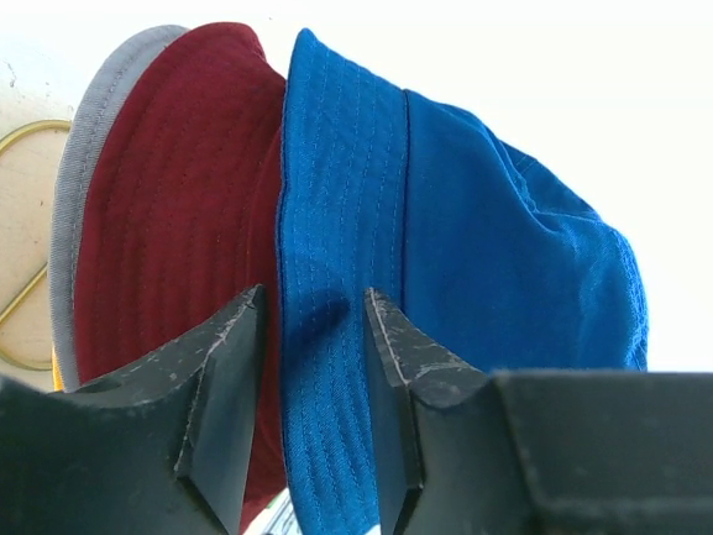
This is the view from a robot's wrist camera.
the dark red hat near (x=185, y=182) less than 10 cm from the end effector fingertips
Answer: yes
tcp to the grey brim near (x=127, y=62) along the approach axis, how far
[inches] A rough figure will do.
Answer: about 3 in
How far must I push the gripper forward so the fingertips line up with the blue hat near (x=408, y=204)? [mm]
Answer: about 30 mm
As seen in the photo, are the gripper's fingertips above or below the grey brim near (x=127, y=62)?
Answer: below
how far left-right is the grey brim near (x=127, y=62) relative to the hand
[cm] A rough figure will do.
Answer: 7 cm to the left
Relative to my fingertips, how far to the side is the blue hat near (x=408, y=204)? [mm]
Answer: 31 mm to the right
